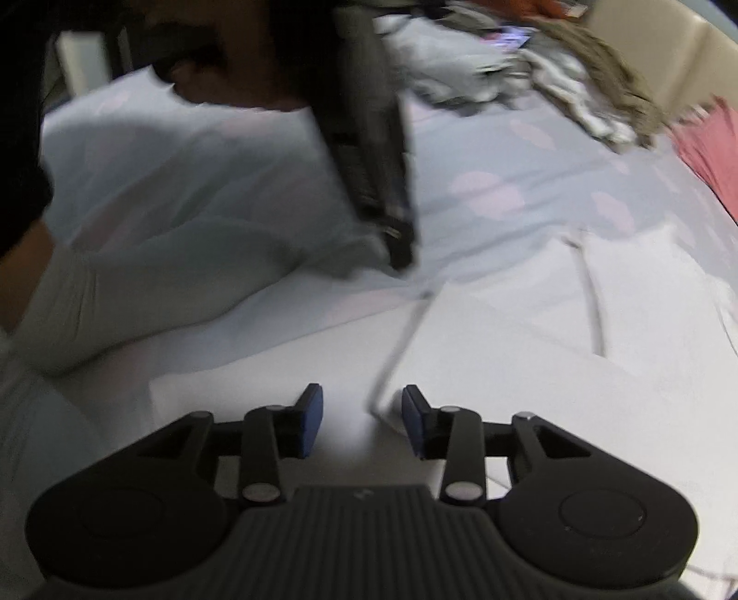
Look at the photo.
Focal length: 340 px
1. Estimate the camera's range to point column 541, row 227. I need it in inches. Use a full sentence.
Point column 541, row 227 lies at roughly 11.1 inches from the camera.
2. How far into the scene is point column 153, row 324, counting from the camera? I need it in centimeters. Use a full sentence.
The distance between the lens and point column 153, row 324 is 18.7 centimeters.
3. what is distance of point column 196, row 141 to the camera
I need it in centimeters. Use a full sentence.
The camera sees point column 196, row 141 at a depth of 28.6 centimeters.
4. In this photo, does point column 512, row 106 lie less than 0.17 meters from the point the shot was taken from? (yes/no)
no
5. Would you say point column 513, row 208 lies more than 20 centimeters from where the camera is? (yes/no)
yes
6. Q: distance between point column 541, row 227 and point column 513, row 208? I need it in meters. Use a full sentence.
The distance of point column 541, row 227 from point column 513, row 208 is about 0.032 meters.
